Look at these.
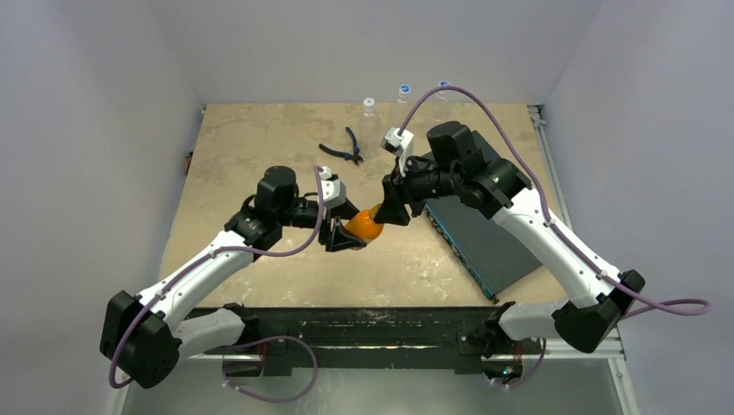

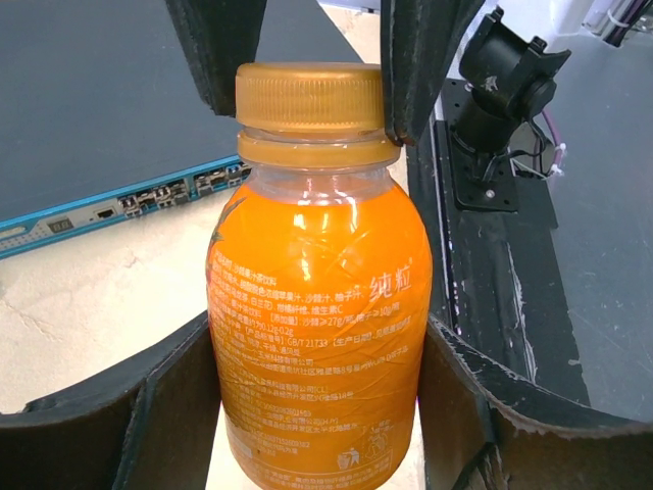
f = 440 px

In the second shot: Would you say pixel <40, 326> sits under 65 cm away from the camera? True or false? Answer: true
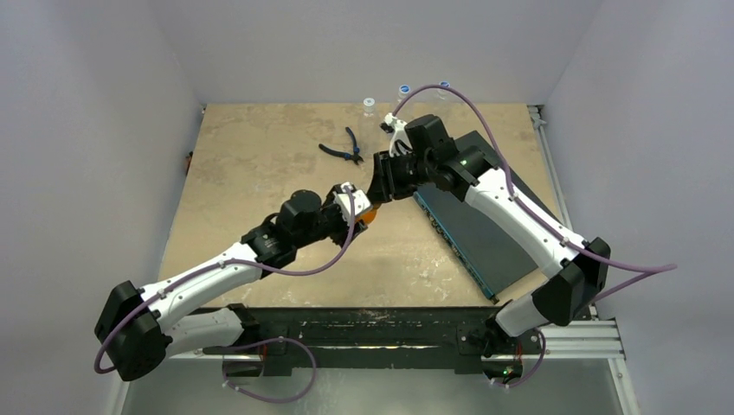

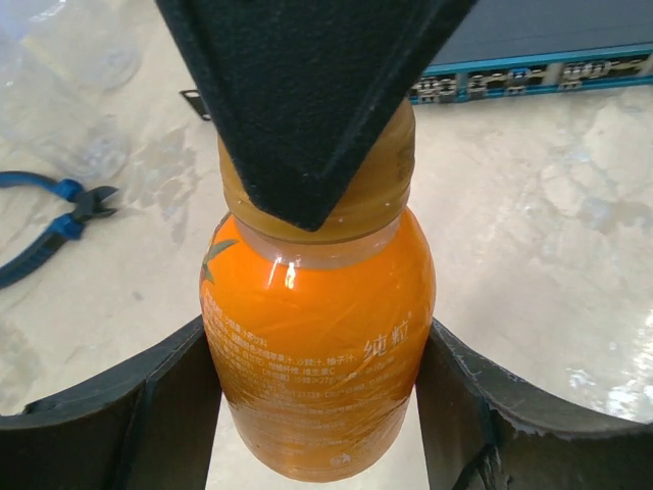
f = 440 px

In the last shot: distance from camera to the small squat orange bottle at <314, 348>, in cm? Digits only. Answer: 9.8
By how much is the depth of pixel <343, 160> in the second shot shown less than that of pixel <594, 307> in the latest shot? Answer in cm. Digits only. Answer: 19.4
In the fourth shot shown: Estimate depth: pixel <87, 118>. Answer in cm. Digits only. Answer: 37.4
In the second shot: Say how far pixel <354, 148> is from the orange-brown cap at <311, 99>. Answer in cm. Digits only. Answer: 1.3
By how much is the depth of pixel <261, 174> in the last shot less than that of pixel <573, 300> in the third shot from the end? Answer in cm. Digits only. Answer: 34.8
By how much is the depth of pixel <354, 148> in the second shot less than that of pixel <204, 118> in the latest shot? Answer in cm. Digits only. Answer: 31.6
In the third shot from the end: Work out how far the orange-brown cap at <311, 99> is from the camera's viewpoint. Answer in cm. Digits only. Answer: 8.8
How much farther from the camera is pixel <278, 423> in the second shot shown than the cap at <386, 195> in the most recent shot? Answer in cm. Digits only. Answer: 2.8
